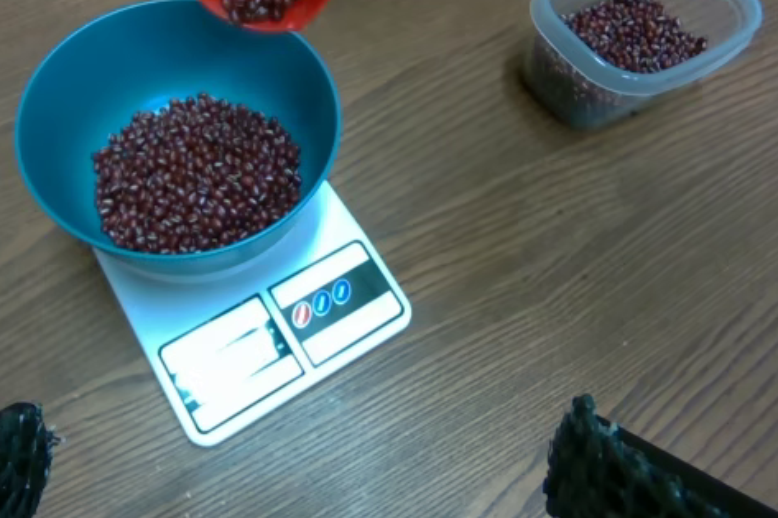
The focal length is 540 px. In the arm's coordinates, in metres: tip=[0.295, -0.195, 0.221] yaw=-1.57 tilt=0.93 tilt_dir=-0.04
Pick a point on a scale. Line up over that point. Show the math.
Scale: at (273, 336)
Going straight down, the gripper lands at: (282, 489)
Offset right in the image ≈ -0.008 m
Offset up in the image ≈ 0.082 m
Image right, in the arm's axes = (cos(yaw), sin(yaw)) = (cos(-1.57), sin(-1.57)) = (0.001, -1.000)
Image up, in the arm's axes = (-sin(yaw), cos(yaw)) = (1.000, 0.001)
Move = offset right · image right + offset up · image up = -0.008 · (0.001, -1.000) + 0.082 · (1.000, 0.001) = (0.082, 0.008) m
Target = tip + move = (0.295, -0.195) + (0.082, 0.008) = (0.377, -0.187) m
Distance to move = √(0.082² + 0.008²) = 0.082 m
Already lined up (within 0.02 m)? 0.082 ≥ 0.02, so no
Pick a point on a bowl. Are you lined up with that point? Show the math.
Bowl: at (51, 114)
Going straight down, the gripper lands at: (282, 489)
Offset right in the image ≈ -0.135 m
Offset up in the image ≈ 0.182 m
Image right, in the arm's axes = (cos(yaw), sin(yaw)) = (cos(-1.57), sin(-1.57)) = (0.001, -1.000)
Image up, in the arm's axes = (-sin(yaw), cos(yaw)) = (1.000, 0.001)
Move = offset right · image right + offset up · image up = -0.135 · (0.001, -1.000) + 0.182 · (1.000, 0.001) = (0.182, 0.135) m
Target = tip + move = (0.295, -0.195) + (0.182, 0.135) = (0.477, -0.060) m
Distance to move = √(0.182² + 0.135²) = 0.227 m
Lined up (within 0.02 m)? 0.227 ≥ 0.02, so no
